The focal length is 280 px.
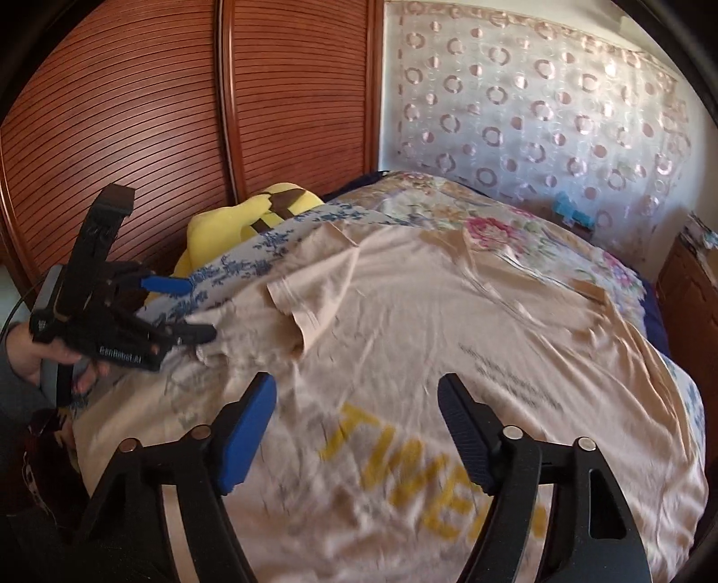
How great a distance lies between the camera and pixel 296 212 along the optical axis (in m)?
0.588

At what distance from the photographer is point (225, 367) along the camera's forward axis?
212mm

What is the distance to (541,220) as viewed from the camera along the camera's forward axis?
41.15 inches

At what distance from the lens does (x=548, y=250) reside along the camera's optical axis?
89.8 centimetres

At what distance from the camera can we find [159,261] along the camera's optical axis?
2.038 ft

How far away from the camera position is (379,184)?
1.163 meters

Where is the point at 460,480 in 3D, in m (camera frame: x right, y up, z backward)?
(0.068, -0.113, -0.149)

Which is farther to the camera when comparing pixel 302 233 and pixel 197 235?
pixel 197 235

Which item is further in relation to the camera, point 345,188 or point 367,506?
point 345,188

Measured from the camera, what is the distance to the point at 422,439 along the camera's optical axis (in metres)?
0.173

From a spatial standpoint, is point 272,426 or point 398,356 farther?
point 398,356

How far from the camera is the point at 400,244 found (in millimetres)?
343

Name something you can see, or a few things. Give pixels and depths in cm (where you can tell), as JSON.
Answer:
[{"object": "T-shirt", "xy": [426, 314], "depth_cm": 26.0}, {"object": "wardrobe doors", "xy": [180, 90]}, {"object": "flowered cloth", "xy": [251, 260], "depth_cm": 33.4}, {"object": "plush toy", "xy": [234, 224], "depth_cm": 49.6}]

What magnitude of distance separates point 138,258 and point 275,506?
0.716m

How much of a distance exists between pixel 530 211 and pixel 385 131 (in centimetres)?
125.3

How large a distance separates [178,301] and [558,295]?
449 mm

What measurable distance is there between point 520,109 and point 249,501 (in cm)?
209.2

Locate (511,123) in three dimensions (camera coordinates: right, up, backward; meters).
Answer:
(1.014, 1.200, -1.327)
